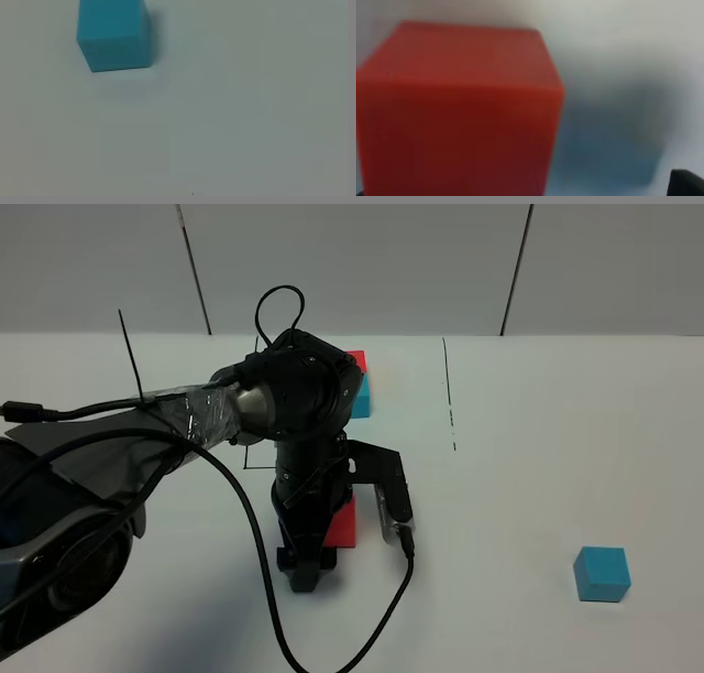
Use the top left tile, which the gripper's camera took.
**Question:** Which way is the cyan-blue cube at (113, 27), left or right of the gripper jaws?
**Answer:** left

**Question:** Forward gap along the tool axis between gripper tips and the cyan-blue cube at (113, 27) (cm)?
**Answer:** 27.4

